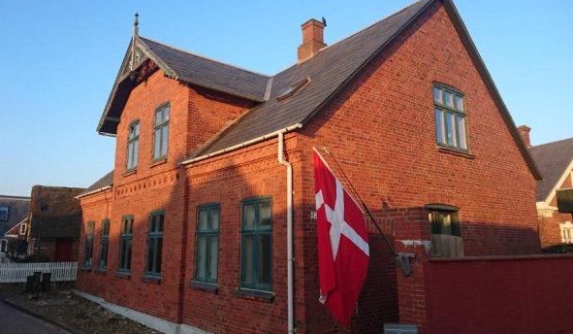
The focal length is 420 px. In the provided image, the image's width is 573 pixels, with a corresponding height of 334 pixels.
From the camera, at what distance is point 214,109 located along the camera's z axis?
39.3 ft

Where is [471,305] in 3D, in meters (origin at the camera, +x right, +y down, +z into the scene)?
(2.72, 2.04, 6.26)

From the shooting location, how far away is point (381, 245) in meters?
8.91

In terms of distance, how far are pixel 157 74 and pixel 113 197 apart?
17.2 ft

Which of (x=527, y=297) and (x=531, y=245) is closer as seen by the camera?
(x=527, y=297)

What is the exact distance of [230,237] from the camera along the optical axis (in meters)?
9.32

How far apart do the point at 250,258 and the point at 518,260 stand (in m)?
4.95

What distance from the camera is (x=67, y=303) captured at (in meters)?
16.5

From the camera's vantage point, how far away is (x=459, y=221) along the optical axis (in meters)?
10.8

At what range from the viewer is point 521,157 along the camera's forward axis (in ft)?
45.1

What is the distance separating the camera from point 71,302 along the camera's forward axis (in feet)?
54.7

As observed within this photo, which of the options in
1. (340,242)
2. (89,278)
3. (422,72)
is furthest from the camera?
(89,278)

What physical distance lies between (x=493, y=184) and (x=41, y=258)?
2550cm

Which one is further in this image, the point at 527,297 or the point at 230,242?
the point at 230,242

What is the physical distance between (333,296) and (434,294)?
1.57 metres

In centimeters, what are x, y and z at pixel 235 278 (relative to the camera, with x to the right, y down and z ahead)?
(-111, 239, 899)

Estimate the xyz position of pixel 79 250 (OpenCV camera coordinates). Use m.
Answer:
(-9.55, 3.88, 19.09)

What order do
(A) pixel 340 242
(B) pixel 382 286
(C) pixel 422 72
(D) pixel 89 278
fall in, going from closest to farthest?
(A) pixel 340 242 → (B) pixel 382 286 → (C) pixel 422 72 → (D) pixel 89 278

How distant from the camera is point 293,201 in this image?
7.91m

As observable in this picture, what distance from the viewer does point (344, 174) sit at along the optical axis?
340 inches

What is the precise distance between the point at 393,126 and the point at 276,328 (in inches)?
208

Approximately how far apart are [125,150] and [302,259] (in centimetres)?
1026

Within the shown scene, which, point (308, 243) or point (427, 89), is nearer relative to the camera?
point (308, 243)
